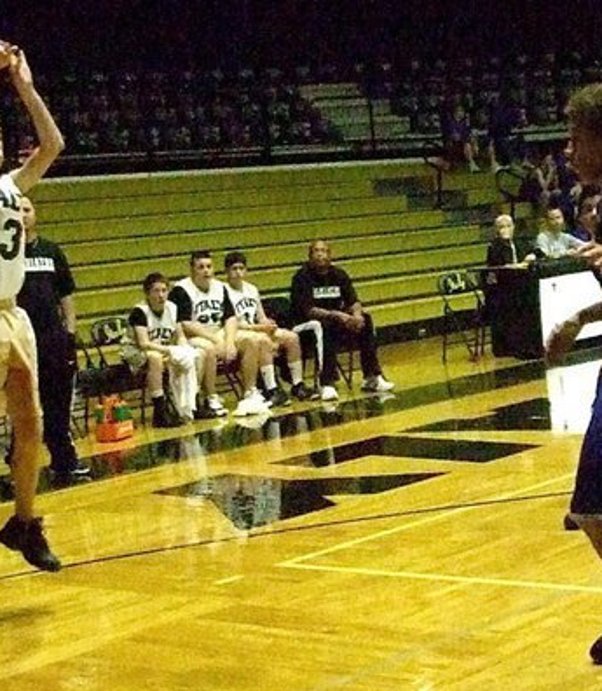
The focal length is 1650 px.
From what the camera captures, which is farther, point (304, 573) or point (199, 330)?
point (199, 330)

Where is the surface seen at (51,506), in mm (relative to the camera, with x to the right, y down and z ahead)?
(-1219, 790, 8158)

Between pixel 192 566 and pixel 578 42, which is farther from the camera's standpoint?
pixel 578 42

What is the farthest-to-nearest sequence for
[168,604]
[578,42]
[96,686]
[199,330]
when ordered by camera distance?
[578,42], [199,330], [168,604], [96,686]

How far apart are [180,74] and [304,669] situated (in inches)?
575

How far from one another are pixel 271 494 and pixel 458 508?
113 centimetres

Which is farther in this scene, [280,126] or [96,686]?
[280,126]

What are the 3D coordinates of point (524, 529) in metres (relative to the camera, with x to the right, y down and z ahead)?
(0.90, 0.74, 6.61)

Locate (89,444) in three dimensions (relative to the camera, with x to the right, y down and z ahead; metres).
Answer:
(-1.35, 0.63, 10.70)

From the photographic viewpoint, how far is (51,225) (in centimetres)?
1540

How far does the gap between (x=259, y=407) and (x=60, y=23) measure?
8623 millimetres

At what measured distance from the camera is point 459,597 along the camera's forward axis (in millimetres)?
5561

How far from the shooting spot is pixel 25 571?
667cm

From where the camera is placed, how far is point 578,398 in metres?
10.7

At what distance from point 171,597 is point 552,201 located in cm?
1080

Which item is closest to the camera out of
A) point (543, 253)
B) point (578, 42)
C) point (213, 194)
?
point (543, 253)

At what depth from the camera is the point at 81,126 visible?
55.9 feet

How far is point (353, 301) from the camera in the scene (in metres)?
12.5

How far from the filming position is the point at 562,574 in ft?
18.9

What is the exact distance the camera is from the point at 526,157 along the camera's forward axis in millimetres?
19900

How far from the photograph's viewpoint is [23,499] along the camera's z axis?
19.7 ft

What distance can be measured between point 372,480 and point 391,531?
1358 mm

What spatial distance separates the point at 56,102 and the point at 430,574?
12.2 meters
